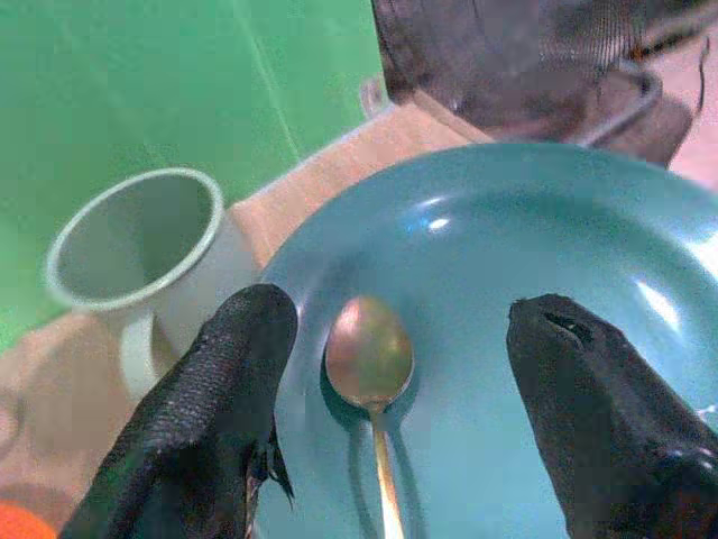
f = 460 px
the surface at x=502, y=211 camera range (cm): 24.2
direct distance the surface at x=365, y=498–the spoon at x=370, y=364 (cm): 5.6
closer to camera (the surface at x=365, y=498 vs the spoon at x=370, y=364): surface at x=365, y=498
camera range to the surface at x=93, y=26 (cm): 20.4
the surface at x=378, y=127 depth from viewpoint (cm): 34.0
